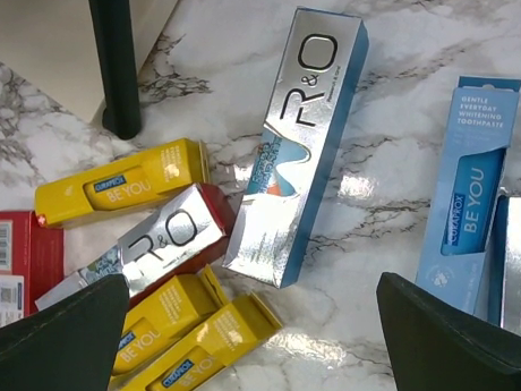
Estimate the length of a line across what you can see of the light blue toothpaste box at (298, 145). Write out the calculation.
Actual span: about 18.2 cm
Edges: (260, 279), (336, 14)
Apparent span = sqrt((336 - 260)^2 + (279 - 14)^2) = 276 px
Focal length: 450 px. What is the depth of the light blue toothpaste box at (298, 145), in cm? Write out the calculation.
Depth = focal length * actual span / apparent span = 450 * 18.2 / 276 = 29.7 cm
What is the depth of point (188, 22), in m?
0.376
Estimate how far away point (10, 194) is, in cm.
44.9
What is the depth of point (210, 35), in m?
0.368
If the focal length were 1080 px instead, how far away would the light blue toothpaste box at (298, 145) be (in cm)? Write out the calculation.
Depth = focal length * actual span / apparent span = 1080 * 18.2 / 276 = 71.2 cm
